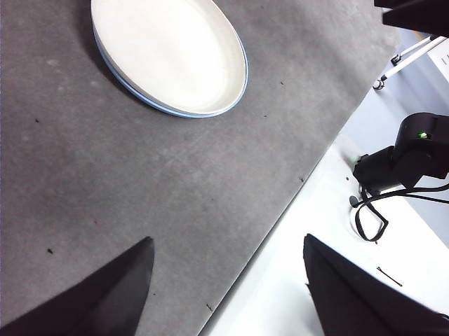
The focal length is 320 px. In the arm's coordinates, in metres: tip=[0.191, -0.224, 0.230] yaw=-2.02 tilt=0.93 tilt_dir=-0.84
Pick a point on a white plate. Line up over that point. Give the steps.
White plate: at (169, 52)
Where the gripper would land: (124, 296)
Offset right in the image: about 0.010 m
Offset up in the image: about 0.287 m
Image right, in the arm's axes = (cos(yaw), sin(yaw)) = (cos(-2.02), sin(-2.02)) = (-0.434, -0.901)
Image up, in the arm's axes = (-sin(yaw), cos(yaw)) = (0.901, -0.434)
Move = offset right * image right + offset up * image up = 0.010 * (-0.434, -0.901) + 0.287 * (0.901, -0.434) = (0.254, -0.134) m
New position = tip + move = (0.191, -0.224) + (0.254, -0.134) = (0.445, -0.358) m
Length of the move = sqrt(0.254^2 + (-0.134)^2) = 0.287 m
Lined up to begin with (within 0.02 m)? 0.287 >= 0.02, so no
